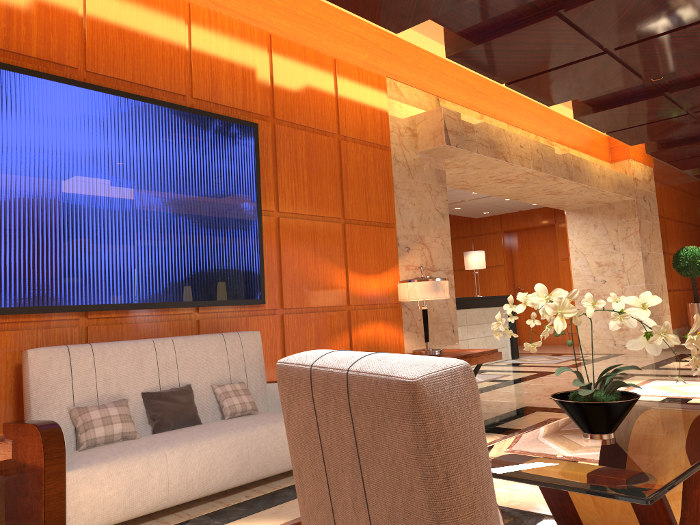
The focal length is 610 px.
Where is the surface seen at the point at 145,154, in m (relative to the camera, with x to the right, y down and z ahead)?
(-1.39, -0.57, 4.12)

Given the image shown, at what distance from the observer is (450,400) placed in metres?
0.87

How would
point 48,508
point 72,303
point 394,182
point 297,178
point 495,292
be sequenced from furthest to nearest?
point 495,292, point 394,182, point 297,178, point 72,303, point 48,508

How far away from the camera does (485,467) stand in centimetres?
88

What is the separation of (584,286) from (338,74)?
25.4 feet

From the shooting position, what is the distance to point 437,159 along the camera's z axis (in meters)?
6.97

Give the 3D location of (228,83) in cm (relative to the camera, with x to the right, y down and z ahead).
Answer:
(-96, -123, 479)

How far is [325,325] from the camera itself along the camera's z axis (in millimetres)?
5250

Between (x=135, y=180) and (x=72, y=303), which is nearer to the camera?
(x=72, y=303)

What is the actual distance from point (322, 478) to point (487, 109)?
739cm

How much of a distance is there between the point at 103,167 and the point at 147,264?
0.69 m

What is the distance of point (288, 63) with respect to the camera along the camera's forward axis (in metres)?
5.31

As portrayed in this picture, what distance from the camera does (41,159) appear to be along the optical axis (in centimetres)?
361

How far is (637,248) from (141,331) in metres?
9.53

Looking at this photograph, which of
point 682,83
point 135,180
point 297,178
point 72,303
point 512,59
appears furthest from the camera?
point 682,83

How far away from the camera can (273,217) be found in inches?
195

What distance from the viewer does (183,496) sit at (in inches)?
129

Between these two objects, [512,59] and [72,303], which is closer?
[72,303]

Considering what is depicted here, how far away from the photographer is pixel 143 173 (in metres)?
4.09

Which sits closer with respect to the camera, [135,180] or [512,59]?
[135,180]

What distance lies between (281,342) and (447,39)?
3.09m

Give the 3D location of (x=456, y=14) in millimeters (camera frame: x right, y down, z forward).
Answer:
(864, -1818, 4925)

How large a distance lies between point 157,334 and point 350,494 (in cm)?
330
